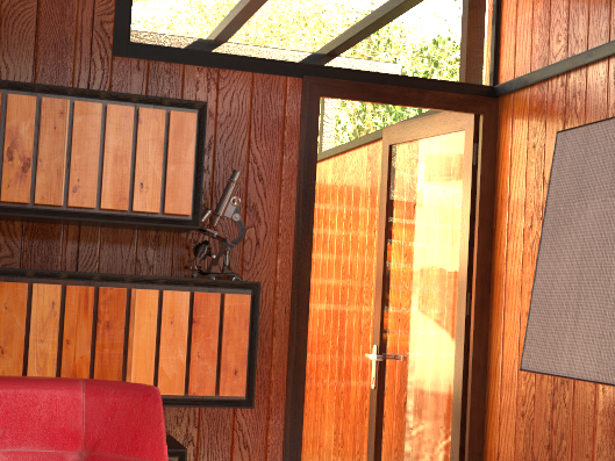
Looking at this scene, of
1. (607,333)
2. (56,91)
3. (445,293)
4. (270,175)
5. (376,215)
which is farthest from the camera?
(376,215)

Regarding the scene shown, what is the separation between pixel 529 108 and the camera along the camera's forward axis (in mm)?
3553

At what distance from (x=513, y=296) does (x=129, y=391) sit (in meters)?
1.73

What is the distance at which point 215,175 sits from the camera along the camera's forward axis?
136 inches

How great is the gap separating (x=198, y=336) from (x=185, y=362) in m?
0.09

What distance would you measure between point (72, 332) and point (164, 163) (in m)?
0.57

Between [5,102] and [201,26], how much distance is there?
0.79 m

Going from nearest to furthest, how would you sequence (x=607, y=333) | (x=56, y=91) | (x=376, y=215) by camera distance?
(x=607, y=333), (x=56, y=91), (x=376, y=215)

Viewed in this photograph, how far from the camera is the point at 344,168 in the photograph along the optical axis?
5.40 meters

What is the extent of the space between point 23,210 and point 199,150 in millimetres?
550

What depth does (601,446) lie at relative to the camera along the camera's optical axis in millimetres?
2993

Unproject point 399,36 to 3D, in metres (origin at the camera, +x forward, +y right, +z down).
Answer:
(3.70, 0.33, -0.70)

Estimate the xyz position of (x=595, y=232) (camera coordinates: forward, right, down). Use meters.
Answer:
(1.07, 0.30, 0.00)

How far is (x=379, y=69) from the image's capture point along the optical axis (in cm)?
368

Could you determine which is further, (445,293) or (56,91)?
(445,293)

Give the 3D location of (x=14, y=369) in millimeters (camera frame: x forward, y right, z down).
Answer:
(2934, -835, 398)

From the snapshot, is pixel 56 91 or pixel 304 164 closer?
pixel 56 91

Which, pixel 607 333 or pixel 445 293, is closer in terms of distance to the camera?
pixel 607 333

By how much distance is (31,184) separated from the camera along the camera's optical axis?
3.00m

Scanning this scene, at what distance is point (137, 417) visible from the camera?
2.20 m

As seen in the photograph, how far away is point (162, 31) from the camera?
3.45 meters

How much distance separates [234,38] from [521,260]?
1240 mm

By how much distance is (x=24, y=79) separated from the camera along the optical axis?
10.8 feet
